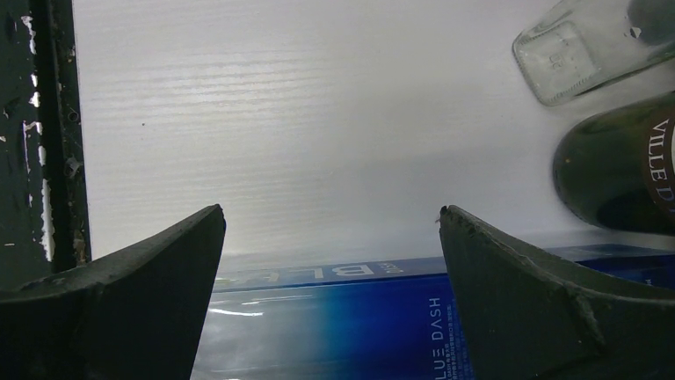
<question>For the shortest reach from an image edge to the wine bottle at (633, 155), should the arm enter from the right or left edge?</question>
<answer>Right</answer>
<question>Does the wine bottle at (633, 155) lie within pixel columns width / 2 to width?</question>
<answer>Yes</answer>
